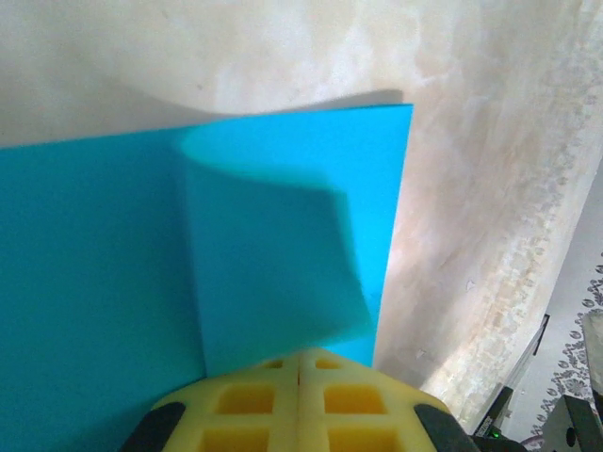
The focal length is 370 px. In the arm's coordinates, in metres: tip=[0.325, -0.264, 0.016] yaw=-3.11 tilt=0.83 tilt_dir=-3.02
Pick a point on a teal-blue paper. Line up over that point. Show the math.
Teal-blue paper: at (104, 254)
Going straight down, the gripper lands at: (293, 360)
Offset right in the image ≈ -0.039 m
Offset up in the image ≈ 0.044 m
Image right, in the arm's axes = (cos(yaw), sin(yaw)) = (cos(-3.11), sin(-3.11)) = (-1.000, -0.032)
Image up, in the arm's axes = (-sin(yaw), cos(yaw)) = (0.032, -1.000)
Move = offset right × image right + offset up × image up = -0.039 × (-1.000, -0.032) + 0.044 × (0.032, -1.000) = (0.040, -0.043) m
Target = tip + move = (0.325, -0.264) + (0.040, -0.043) = (0.365, -0.307) m
Length of the move = √(0.040² + (-0.043)²) = 0.059 m
Lined up already (within 0.02 m)? 0.059 ≥ 0.02, so no
